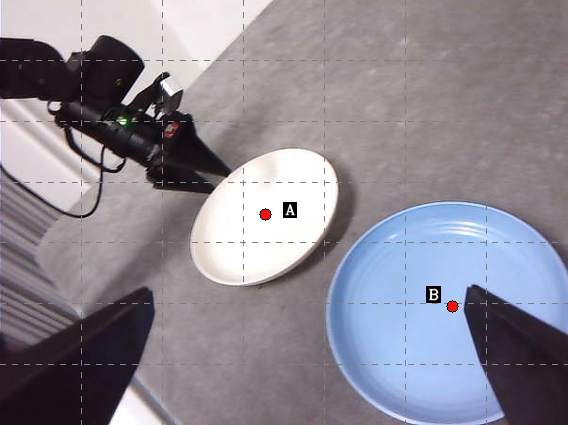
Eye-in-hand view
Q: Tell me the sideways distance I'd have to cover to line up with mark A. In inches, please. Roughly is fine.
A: left: 2
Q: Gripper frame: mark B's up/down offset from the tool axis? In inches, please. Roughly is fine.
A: down: 6
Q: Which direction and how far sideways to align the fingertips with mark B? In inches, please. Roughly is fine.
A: right: 5
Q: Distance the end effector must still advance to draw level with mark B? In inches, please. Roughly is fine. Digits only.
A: 8
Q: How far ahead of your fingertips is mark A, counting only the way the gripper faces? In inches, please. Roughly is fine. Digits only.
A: 15
